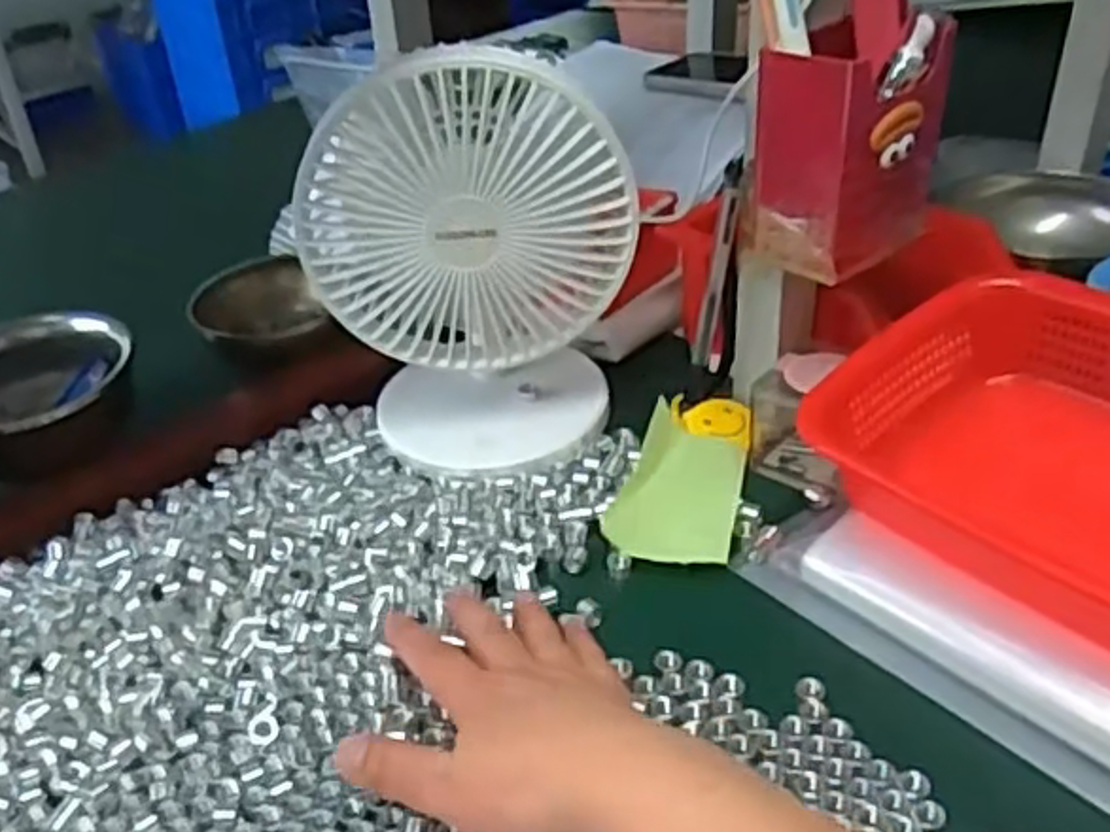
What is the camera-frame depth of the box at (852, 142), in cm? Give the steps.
Edges: (864, 0), (827, 284)
True span across the line of sight ≈ 12.9 cm
Span in pixels = √((864 − 827)² + (284 − 0)²) = 286 px
Focal length ≈ 1070 px
Depth = focal length × true span / span in pixels = 1070 × 12.9 / 286 = 48.3 cm
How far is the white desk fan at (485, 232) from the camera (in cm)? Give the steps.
Edges: (463, 43), (463, 475)
True span across the line of sight ≈ 22.4 cm
Span in pixels = 475 − 43 = 432 px
Depth = focal length × true span / span in pixels = 1070 × 22.4 / 432 = 55.5 cm
